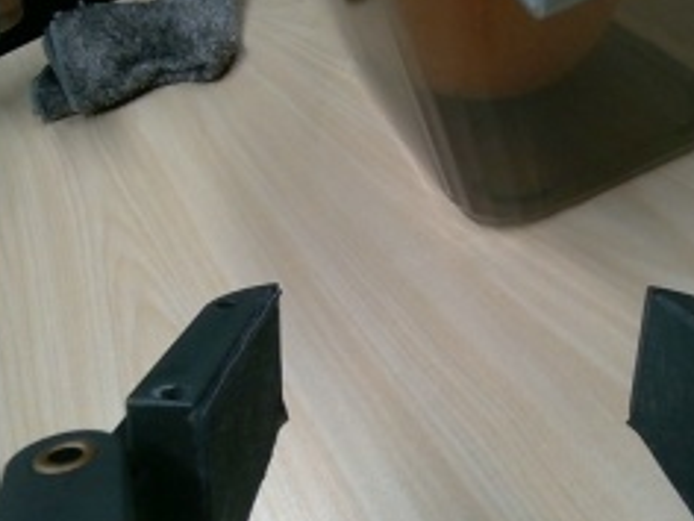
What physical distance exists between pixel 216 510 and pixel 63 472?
0.017m

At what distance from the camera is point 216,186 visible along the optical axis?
33.3 cm

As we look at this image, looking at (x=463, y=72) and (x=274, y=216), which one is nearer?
(x=463, y=72)

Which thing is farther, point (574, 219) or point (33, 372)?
point (33, 372)

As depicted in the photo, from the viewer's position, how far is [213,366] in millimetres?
77

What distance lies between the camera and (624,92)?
20.8 cm

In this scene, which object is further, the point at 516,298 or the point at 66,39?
the point at 66,39

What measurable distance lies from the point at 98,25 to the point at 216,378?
42.4 cm

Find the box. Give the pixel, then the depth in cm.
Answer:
[569, 63], 19.4 cm

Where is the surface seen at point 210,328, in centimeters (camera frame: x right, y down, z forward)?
(-1.8, 0.9, 8.7)

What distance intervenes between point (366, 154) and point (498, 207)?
0.313 ft

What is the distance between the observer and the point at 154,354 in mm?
258

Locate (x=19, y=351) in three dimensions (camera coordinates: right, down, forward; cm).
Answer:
(-14.2, 4.0, 28.8)

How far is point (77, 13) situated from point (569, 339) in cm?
40.2

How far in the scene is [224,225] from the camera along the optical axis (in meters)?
0.306

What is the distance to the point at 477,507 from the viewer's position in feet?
0.560

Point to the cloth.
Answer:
[139,30]

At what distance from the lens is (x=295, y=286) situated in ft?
0.853

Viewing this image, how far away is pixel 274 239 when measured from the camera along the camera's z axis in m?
0.286
